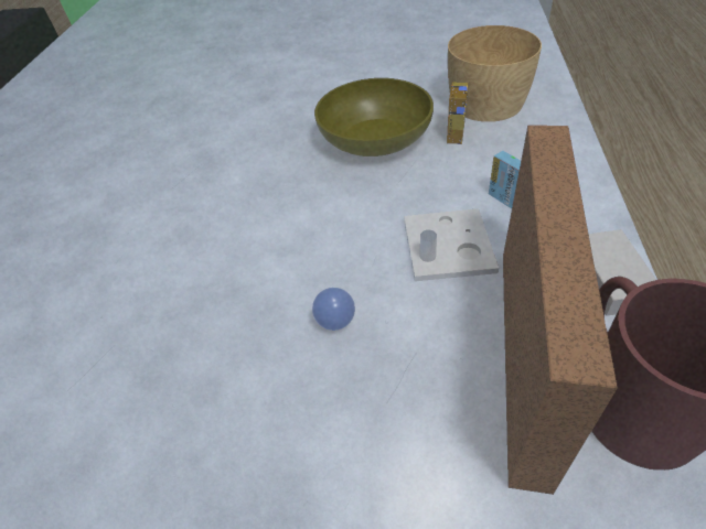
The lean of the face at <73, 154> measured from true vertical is 90°.
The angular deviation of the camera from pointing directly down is 43°.
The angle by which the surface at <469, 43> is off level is 87°.
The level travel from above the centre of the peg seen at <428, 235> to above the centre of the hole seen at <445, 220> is 6.2 cm.
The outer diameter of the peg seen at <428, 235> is 1.8 cm.
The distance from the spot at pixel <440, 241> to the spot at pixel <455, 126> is 20.6 cm.
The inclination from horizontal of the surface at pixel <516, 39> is 88°.
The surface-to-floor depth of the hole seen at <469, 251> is 0.8 cm.
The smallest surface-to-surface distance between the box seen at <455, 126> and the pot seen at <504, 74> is 1.4 cm.
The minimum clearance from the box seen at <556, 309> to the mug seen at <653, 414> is 2.6 cm.
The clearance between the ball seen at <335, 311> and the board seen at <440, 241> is 7.6 cm.
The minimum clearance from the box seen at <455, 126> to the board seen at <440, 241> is 14.6 cm.
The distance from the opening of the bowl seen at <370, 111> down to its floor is 4.7 cm.
